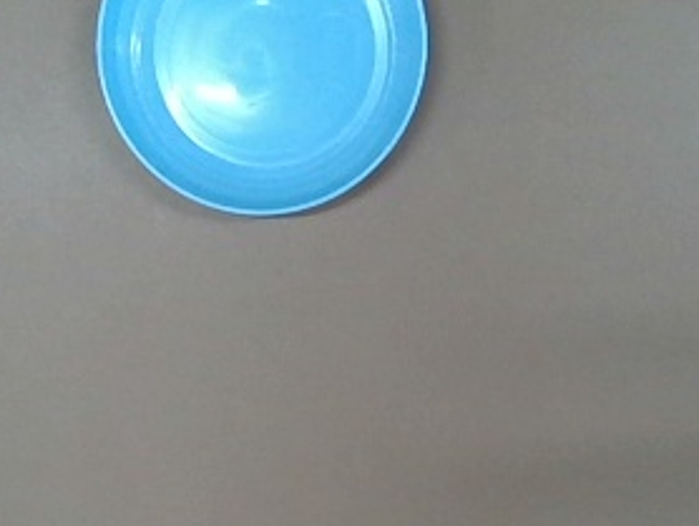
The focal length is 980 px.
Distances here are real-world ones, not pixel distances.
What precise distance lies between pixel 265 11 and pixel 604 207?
0.807 feet

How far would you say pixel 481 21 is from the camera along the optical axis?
0.629m

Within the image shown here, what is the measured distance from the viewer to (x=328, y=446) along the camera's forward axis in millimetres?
642

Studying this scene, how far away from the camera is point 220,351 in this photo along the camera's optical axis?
63.7 cm

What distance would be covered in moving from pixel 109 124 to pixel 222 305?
0.446 ft

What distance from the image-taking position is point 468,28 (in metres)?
0.629

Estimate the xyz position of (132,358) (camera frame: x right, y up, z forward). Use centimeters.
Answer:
(-14.4, -6.4, 63.7)

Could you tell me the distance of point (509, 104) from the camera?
63.2cm

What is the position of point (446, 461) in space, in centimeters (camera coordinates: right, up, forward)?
(6.4, -13.3, 64.4)

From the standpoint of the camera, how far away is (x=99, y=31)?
60.0 cm

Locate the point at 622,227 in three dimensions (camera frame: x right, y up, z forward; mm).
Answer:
(173, 21, 637)

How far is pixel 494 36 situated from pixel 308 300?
7.90 inches

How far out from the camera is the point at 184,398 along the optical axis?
25.15 inches

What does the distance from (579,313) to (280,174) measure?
0.212m

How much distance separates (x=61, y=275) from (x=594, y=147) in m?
0.351

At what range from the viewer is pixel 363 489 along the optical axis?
644 mm

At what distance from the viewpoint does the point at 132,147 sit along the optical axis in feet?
1.981

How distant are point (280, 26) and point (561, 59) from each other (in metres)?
0.176
